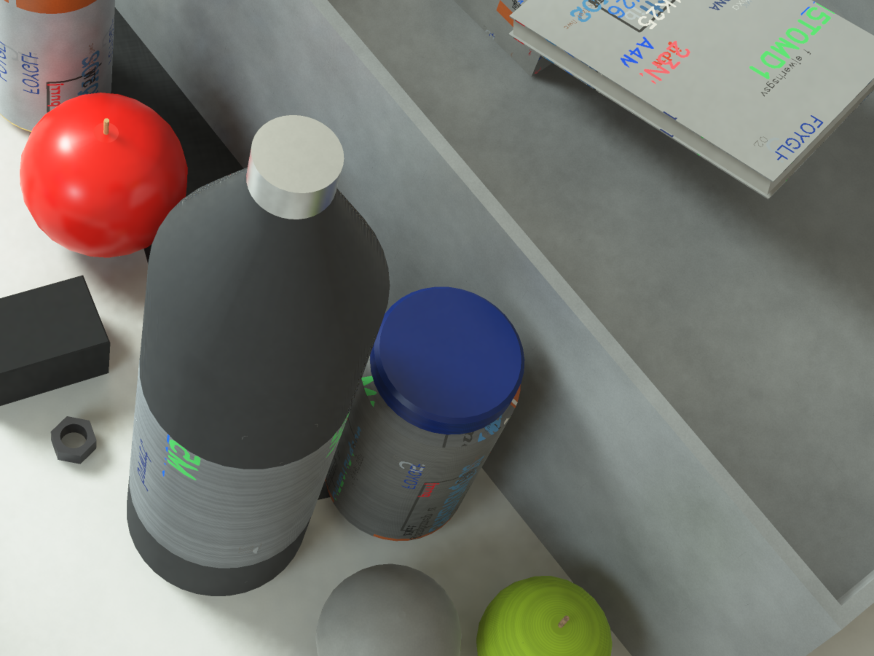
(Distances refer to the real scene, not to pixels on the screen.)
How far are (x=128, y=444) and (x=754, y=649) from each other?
1.035ft

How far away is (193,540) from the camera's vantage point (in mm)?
706

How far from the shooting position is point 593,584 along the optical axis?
2.588ft

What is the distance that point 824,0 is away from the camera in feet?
3.364

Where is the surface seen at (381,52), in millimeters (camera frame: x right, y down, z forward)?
(-32, -160, 935)

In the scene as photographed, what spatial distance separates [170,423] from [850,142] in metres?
0.520

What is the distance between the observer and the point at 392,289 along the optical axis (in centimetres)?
80.7

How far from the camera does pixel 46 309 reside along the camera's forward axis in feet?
2.558

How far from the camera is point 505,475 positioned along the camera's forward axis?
808 millimetres

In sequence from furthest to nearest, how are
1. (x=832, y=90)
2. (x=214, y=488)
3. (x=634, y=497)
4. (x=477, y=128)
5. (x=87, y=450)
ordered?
1. (x=477, y=128)
2. (x=832, y=90)
3. (x=87, y=450)
4. (x=634, y=497)
5. (x=214, y=488)

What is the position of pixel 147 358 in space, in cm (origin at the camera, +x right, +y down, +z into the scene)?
(-11.0, 1.2, 61.0)

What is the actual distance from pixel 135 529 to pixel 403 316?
0.170 m

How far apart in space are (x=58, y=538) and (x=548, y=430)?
23.8 cm

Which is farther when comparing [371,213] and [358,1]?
[358,1]

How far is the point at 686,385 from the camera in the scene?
34.26 inches

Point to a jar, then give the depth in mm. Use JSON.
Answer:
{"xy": [425, 412], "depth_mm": 676}

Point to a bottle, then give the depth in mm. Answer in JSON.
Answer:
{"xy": [250, 361], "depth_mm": 559}

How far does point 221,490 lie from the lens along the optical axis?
2.139ft

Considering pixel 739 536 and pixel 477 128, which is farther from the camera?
pixel 477 128
